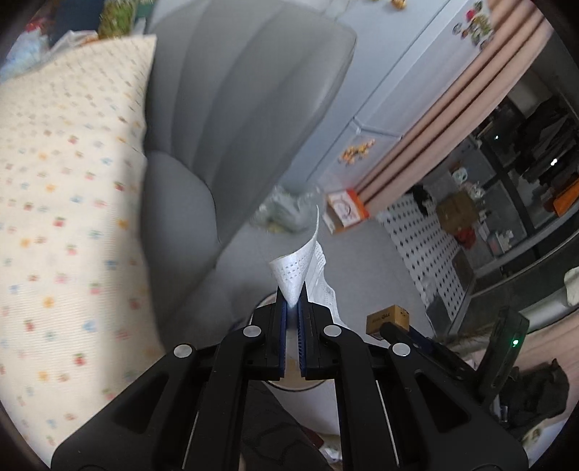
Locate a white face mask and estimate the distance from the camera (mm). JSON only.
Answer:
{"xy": [302, 268], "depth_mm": 114}

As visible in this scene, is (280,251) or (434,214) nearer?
(280,251)

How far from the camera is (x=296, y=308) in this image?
102mm

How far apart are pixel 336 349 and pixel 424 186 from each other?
2.801 meters

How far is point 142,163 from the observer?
17.1 centimetres

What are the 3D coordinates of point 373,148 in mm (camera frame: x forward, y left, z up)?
(958, -403, 402)

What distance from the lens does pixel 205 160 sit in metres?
0.478

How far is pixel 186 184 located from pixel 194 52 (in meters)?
0.317

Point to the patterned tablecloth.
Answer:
[65, 203]

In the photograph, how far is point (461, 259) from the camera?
1.982 metres

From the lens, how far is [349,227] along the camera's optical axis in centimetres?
126.1

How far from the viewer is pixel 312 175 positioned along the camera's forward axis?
40.29 inches

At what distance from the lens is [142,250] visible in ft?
0.492

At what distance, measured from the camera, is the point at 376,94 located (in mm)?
651

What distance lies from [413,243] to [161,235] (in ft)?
5.664

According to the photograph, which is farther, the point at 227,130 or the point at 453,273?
the point at 453,273

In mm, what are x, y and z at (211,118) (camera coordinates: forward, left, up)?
(413, 167, 244)

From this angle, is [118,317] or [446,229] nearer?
[118,317]

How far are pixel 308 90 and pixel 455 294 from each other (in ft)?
7.053
